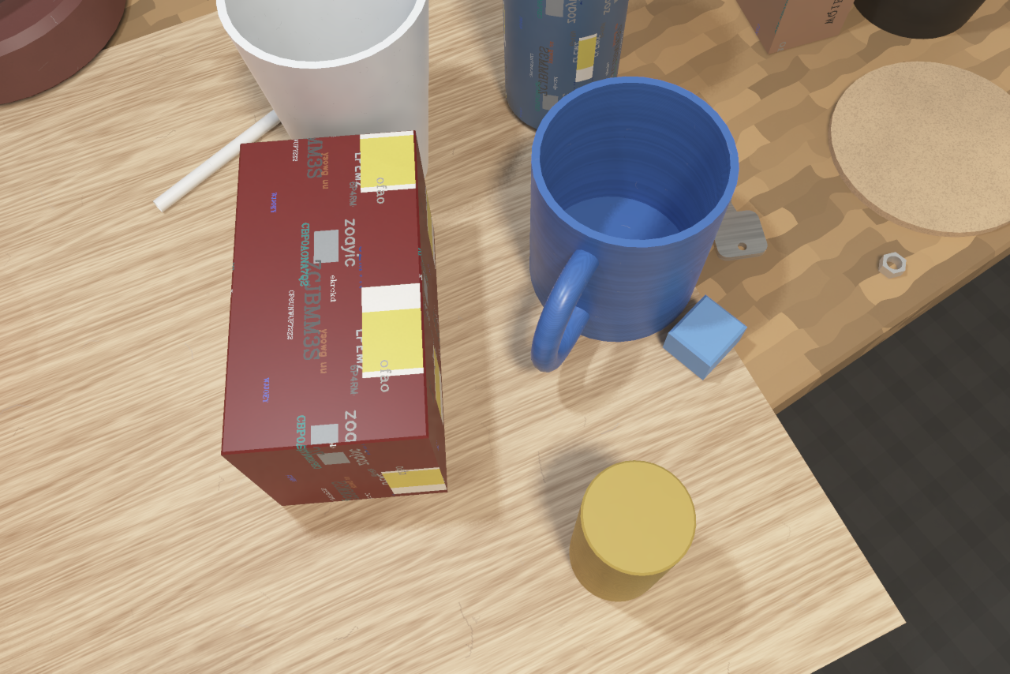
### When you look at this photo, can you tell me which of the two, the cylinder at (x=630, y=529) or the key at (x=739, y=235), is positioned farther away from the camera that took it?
the key

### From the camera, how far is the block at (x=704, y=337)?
roughly 13.2in

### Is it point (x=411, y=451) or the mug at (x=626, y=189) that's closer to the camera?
point (x=411, y=451)

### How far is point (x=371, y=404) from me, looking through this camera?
roughly 10.5in

